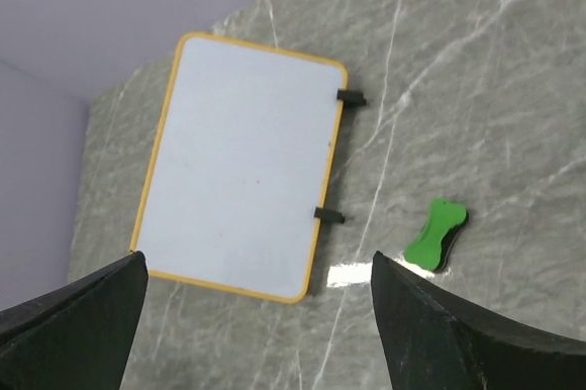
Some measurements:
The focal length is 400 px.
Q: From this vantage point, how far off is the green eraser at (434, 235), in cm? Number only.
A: 39.2
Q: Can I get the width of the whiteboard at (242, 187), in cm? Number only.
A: 21.4
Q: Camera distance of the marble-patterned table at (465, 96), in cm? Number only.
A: 42.3
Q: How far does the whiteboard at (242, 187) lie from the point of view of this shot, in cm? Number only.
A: 47.1
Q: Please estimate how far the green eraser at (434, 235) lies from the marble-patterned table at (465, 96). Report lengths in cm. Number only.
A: 15.8
